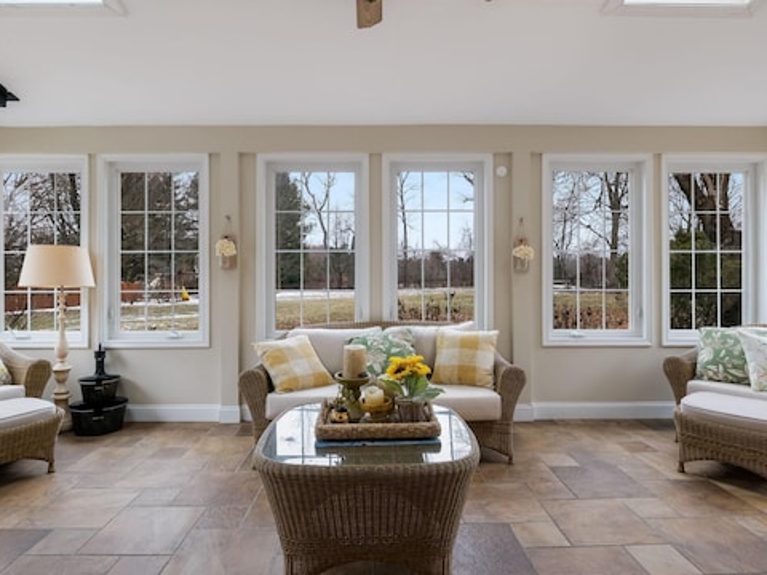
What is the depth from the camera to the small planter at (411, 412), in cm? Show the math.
Opposite edges: (395, 414), (429, 414)
True span parallel to the image plane ≈ 17.0 cm
Span in pixels = 429 - 395 = 34 px
Focal length ≈ 500 px
Depth = focal length × true span / span in pixels = 500 × 17.0 / 34 = 250.0 cm
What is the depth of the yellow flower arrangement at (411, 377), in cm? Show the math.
Opposite edges: (379, 378), (443, 391)
True span parallel to the image plane ≈ 30.6 cm
Span in pixels = √((443 - 379)² + (391 - 378)²) = 65 px
Depth = focal length × true span / span in pixels = 500 × 30.6 / 65 = 235.4 cm
